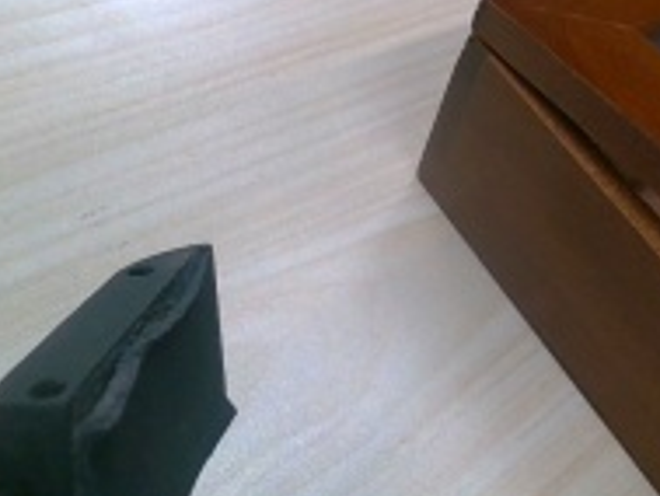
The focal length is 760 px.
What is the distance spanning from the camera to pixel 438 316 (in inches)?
7.20

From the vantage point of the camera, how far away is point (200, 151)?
0.650 feet

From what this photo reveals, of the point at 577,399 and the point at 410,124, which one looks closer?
the point at 577,399

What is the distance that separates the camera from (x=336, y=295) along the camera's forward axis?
0.597 feet

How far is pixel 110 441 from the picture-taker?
0.067 meters

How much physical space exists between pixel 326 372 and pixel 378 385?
0.48 inches

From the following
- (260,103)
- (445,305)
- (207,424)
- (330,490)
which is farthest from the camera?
(260,103)

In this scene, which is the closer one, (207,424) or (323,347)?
(207,424)

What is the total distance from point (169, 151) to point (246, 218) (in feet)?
0.089

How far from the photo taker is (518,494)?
163 millimetres

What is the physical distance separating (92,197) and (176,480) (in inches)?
4.65

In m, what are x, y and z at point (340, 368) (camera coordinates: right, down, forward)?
(0.003, 0.027, 0.173)

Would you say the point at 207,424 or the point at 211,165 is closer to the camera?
the point at 207,424

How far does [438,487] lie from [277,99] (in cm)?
11.1

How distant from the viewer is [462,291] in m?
0.187

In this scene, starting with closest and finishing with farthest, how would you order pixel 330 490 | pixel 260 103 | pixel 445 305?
pixel 330 490, pixel 445 305, pixel 260 103

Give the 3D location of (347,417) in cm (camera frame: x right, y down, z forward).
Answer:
(0.4, 3.7, 16.7)

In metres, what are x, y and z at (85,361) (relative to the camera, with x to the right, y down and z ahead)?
(-0.021, 0.010, 0.068)

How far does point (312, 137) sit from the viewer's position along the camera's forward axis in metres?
0.206

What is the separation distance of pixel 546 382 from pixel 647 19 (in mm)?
87

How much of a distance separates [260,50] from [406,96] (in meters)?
0.044

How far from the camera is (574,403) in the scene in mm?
176

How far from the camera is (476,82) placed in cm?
16.8
